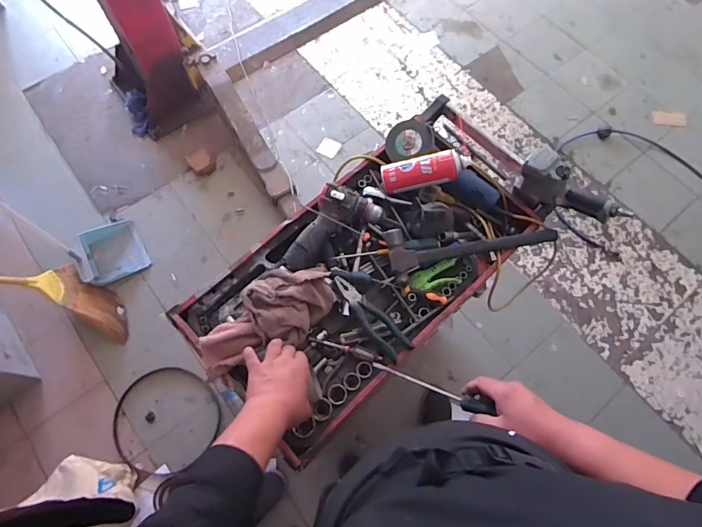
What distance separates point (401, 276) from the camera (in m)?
0.827

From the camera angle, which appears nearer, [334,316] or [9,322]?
[334,316]

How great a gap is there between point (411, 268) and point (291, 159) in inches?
47.21

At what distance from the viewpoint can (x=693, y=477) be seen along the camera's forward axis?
448 mm

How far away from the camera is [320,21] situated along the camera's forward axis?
2.176 metres

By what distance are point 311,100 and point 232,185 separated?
597 millimetres

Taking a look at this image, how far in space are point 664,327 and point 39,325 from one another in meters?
2.416

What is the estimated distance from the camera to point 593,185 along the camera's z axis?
1866 millimetres

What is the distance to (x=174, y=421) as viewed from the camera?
4.892 ft

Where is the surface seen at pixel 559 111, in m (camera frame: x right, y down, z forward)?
(1.019, -0.744, 2.052)

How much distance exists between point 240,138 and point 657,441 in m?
1.959

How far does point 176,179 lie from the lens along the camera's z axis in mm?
1833

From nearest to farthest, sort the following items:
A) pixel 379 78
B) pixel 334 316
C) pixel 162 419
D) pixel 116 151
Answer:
pixel 334 316 < pixel 162 419 < pixel 116 151 < pixel 379 78

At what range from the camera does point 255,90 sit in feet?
6.763

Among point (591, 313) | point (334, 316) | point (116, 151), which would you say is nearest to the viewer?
point (334, 316)

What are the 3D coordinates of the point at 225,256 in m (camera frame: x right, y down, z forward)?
(-0.519, -0.030, 1.734)

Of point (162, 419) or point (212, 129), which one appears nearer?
point (162, 419)

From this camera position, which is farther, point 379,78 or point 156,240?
point 379,78

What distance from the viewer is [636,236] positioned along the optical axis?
1812 millimetres

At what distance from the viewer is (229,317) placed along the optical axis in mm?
834

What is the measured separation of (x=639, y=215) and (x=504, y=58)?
1082mm

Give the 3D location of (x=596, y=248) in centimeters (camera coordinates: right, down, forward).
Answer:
(103.7, -6.3, 177.5)

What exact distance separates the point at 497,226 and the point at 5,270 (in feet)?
5.971
